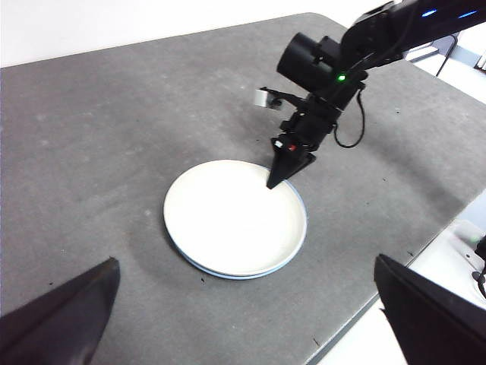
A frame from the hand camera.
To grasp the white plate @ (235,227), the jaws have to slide left.
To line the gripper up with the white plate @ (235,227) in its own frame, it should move 2.0 cm left and 16.5 cm down.
